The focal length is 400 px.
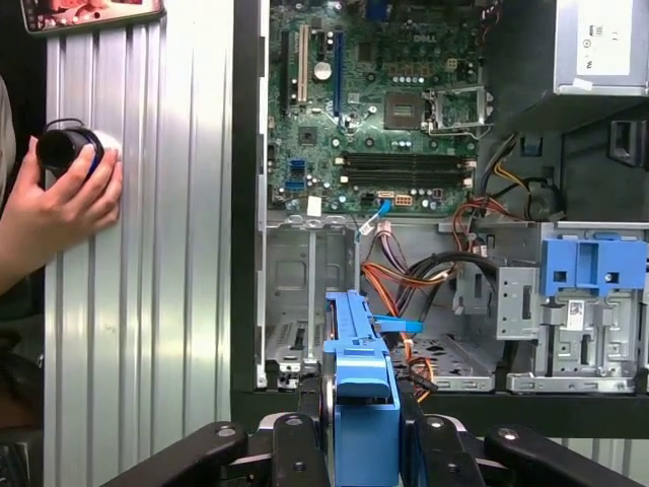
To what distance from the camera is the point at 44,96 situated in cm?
49.9

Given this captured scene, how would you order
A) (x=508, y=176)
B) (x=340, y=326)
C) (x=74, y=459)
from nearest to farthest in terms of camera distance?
(x=340, y=326), (x=508, y=176), (x=74, y=459)

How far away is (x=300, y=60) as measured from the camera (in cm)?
44.6

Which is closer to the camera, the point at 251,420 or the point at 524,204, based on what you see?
the point at 251,420

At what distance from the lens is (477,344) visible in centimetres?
45.8

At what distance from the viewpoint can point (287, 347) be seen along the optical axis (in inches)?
14.54

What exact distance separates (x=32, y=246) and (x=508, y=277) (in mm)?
496

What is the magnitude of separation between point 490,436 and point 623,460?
1.824 feet

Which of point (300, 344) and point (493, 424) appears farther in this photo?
point (300, 344)

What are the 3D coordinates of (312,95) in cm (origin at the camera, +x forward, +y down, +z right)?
(46.1, -17.6, -1.3)

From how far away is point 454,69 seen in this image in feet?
1.51

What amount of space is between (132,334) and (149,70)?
318 mm

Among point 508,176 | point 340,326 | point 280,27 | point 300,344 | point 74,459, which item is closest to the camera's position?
point 340,326

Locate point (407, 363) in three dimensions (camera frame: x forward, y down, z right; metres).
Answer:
(0.370, 0.106, 0.077)

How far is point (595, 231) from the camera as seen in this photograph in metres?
0.32

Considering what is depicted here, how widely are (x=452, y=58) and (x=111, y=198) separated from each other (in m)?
0.42

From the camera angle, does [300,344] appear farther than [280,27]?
No

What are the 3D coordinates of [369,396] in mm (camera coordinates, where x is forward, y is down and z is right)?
(129, 48, 15)

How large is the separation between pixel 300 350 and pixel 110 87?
0.39m

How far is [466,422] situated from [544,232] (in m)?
0.17

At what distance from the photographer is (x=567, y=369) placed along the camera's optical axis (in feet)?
1.09

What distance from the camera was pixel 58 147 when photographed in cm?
43.7

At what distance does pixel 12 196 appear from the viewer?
426mm
